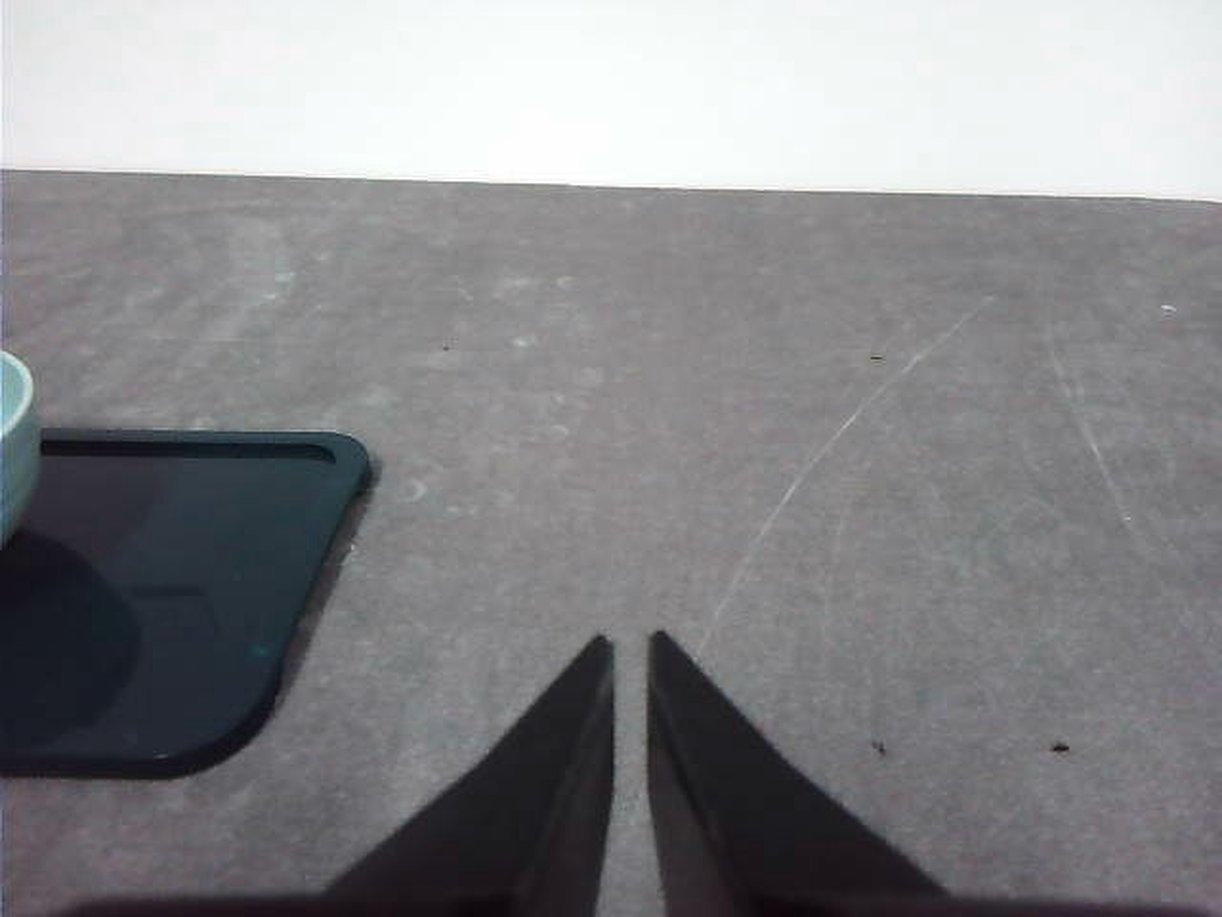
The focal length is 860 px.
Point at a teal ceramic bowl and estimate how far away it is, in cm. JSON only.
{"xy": [20, 419], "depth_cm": 27.0}
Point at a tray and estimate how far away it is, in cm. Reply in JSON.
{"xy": [163, 562], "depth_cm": 30.2}
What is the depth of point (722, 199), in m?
0.674
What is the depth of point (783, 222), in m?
0.631
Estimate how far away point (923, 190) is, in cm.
68.8
